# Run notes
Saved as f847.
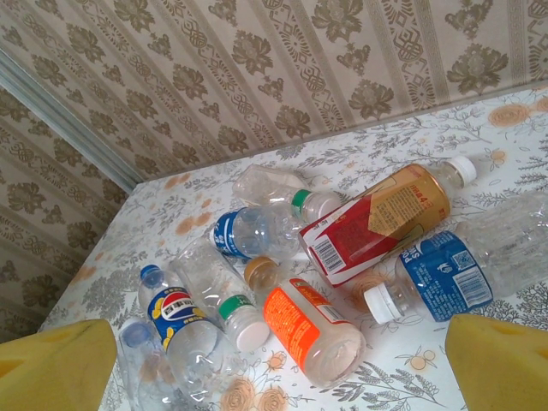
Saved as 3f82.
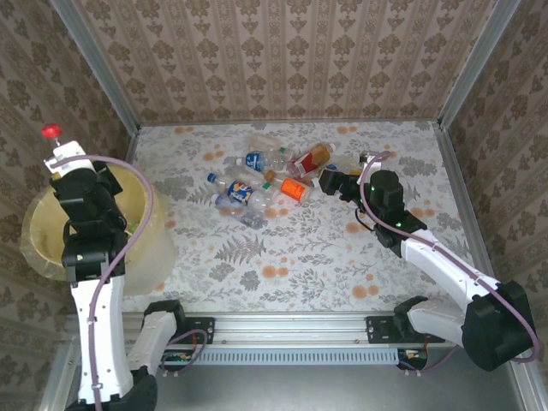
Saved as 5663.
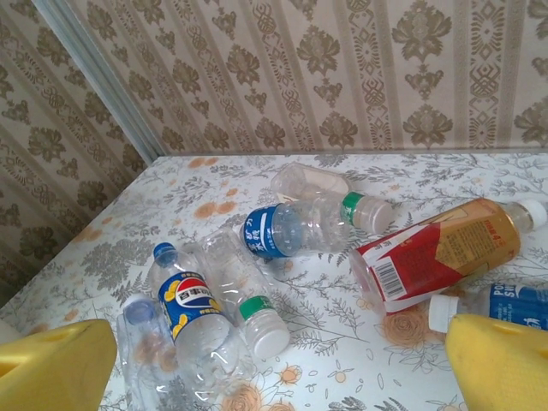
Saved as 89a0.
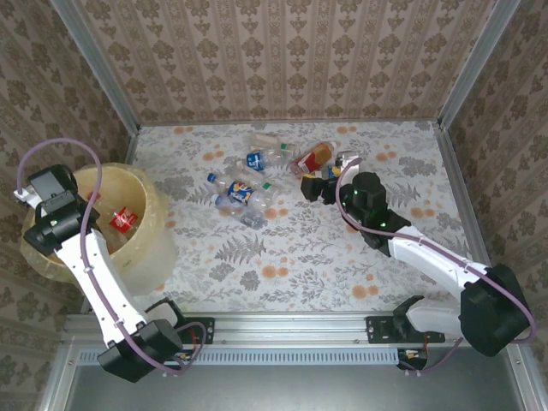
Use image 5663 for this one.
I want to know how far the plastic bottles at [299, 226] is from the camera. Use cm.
Roughly 38.3 cm.
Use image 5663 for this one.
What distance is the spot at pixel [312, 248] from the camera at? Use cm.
It's 38.4 cm away.
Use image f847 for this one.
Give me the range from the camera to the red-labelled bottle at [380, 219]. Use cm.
Depth: 31.0 cm.
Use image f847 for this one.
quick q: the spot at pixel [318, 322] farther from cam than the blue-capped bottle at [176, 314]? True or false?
False.
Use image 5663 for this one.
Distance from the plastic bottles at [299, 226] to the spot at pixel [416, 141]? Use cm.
Best guess: 26.6 cm.
